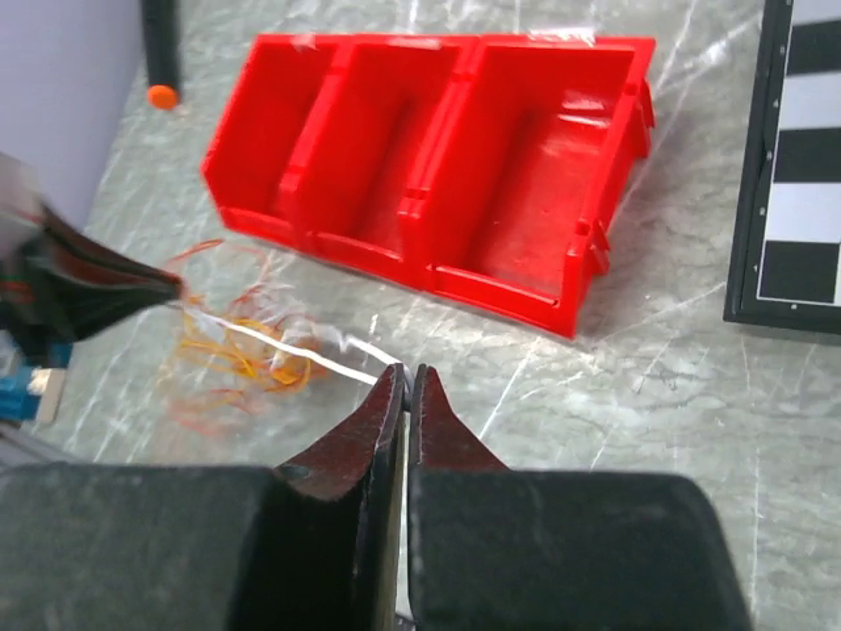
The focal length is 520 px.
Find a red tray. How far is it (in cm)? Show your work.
Location: (451, 167)
Edge pixels: (387, 278), (463, 37)
Apparent size = √((463 − 387)² + (278 − 37)²) = 253 px
Actual size ≈ 18.1 cm
Distance from the camera = focal length × actual size ÷ apparent size = 520 × 18.1 ÷ 253 = 37.2 cm
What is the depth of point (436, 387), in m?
0.12
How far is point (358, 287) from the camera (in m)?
0.46
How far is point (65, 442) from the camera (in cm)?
60.5
